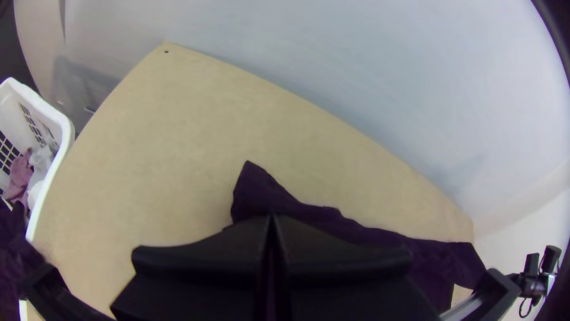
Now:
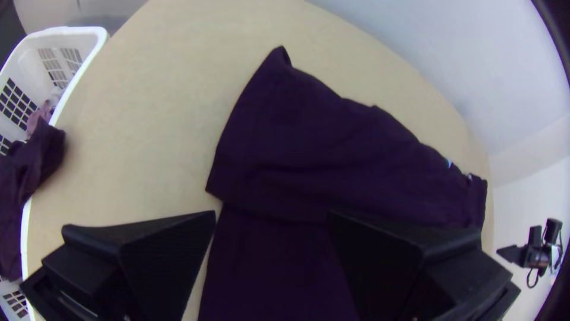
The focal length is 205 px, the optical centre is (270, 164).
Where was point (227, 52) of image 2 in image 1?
[190, 194]
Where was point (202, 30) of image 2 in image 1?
[165, 155]
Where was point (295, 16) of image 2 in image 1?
[278, 122]
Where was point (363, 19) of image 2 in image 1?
[357, 111]
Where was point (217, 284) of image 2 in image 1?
out of view
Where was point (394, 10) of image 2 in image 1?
[394, 102]
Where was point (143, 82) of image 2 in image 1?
[106, 227]
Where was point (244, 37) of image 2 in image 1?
[211, 168]
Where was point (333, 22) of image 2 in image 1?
[322, 122]
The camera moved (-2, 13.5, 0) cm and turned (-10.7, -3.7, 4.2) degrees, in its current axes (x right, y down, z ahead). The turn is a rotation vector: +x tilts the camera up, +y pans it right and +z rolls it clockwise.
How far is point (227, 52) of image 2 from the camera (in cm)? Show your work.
Match in image 1: (190, 194)
Lens distortion: too large to triangulate
Depth by eye ≈ 21.7 cm
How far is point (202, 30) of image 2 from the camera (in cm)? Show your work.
Match in image 1: (165, 155)
Lens distortion: too large to triangulate
Depth by eye ≈ 21.8 cm
